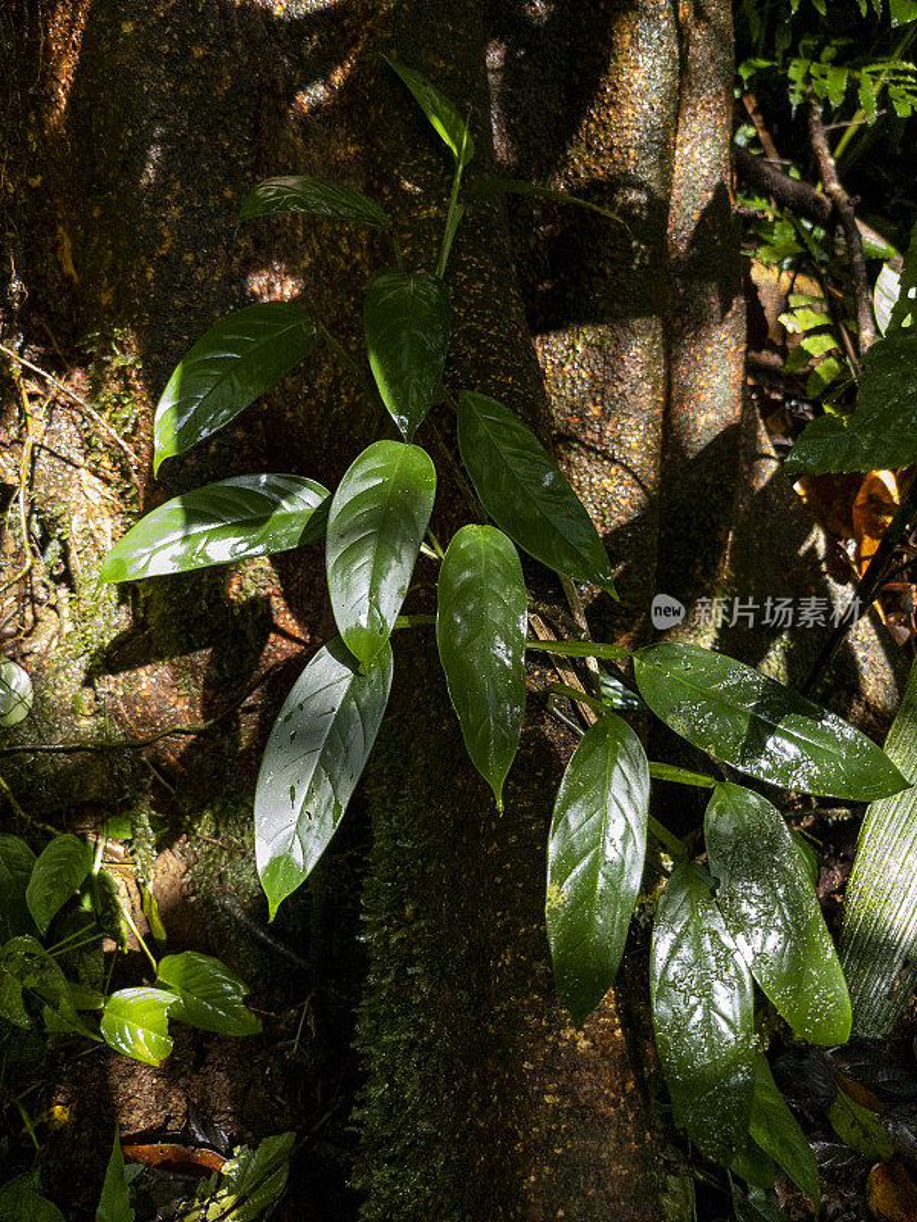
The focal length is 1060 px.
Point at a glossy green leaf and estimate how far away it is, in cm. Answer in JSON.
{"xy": [595, 860], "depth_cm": 54.6}
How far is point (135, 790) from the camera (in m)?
0.777
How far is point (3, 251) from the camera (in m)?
0.756
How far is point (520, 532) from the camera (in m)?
0.558
